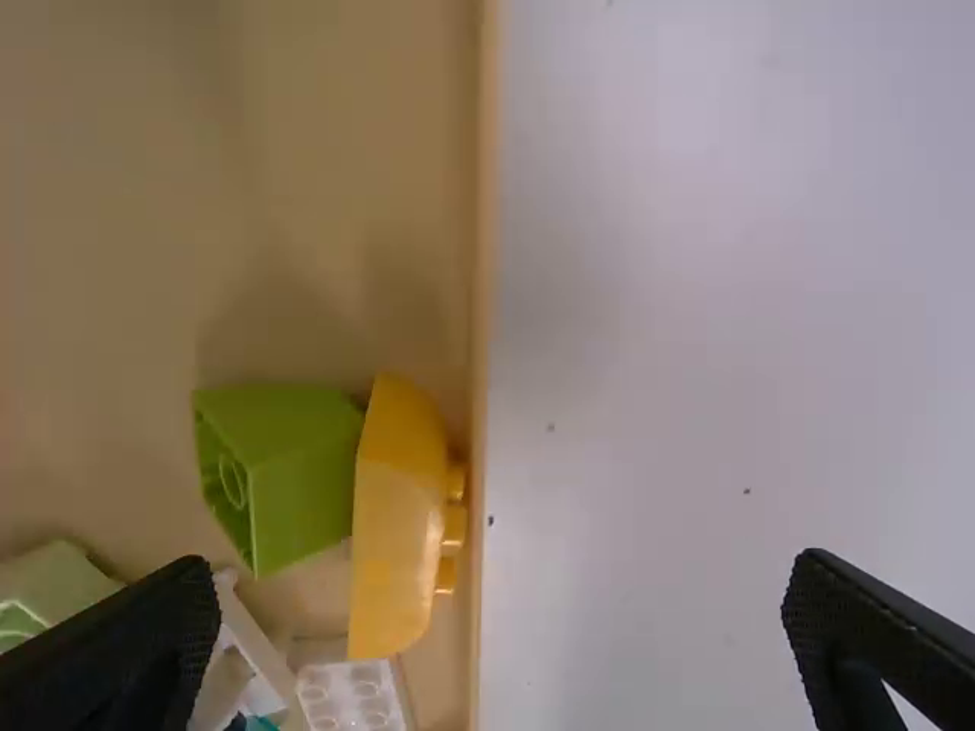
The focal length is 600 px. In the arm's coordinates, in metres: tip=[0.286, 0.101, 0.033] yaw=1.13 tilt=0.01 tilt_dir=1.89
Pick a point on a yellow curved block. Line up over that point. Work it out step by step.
Yellow curved block: at (398, 526)
Spot straight below the gripper: (500, 400)
Error right in the image ~ -0.022 m
Error up in the image ~ -0.012 m
Image right, in the arm's axes = (cos(yaw), sin(yaw)) = (cos(1.13), sin(1.13)) = (0.427, 0.904)
Image up, in the arm's axes = (-sin(yaw), cos(yaw)) = (-0.904, 0.427)
Move = error right * image right + error up * image up = -0.022 * (0.427, 0.904) + (-0.012) * (-0.904, 0.427) = (0.001, -0.025) m
Goal = tip + move = (0.286, 0.101) + (0.001, -0.025) = (0.287, 0.076) m
Distance to move = sqrt(0.001**2 + (-0.025)**2) = 0.025 m
Lined up to begin with (within 0.02 m)? 0.025 >= 0.02, so no
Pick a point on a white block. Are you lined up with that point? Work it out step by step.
White block: at (348, 699)
Spot straight below the gripper: (500, 400)
Error right in the image ~ -0.051 m
Error up in the image ~ -0.108 m
Image right, in the arm's axes = (cos(yaw), sin(yaw)) = (cos(1.13), sin(1.13)) = (0.427, 0.904)
Image up, in the arm's axes = (-sin(yaw), cos(yaw)) = (-0.904, 0.427)
Move = error right * image right + error up * image up = -0.051 * (0.427, 0.904) + (-0.108) * (-0.904, 0.427) = (0.076, -0.092) m
Goal = tip + move = (0.286, 0.101) + (0.076, -0.092) = (0.362, 0.009) m
Distance to move = sqrt(0.076**2 + (-0.092)**2) = 0.119 m
Lined up (within 0.02 m)? 0.119 >= 0.02, so no
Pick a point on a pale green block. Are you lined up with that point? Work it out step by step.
Pale green block: at (54, 591)
Spot straight below the gripper: (500, 400)
Error right in the image ~ -0.112 m
Error up in the image ~ -0.041 m
Image right, in the arm's axes = (cos(yaw), sin(yaw)) = (cos(1.13), sin(1.13)) = (0.427, 0.904)
Image up, in the arm's axes = (-sin(yaw), cos(yaw)) = (-0.904, 0.427)
Move = error right * image right + error up * image up = -0.112 * (0.427, 0.904) + (-0.041) * (-0.904, 0.427) = (-0.011, -0.119) m
Goal = tip + move = (0.286, 0.101) + (-0.011, -0.119) = (0.275, -0.018) m
Distance to move = sqrt((-0.011)**2 + (-0.119)**2) = 0.120 m
Lined up (within 0.02 m)? 0.120 >= 0.02, so no
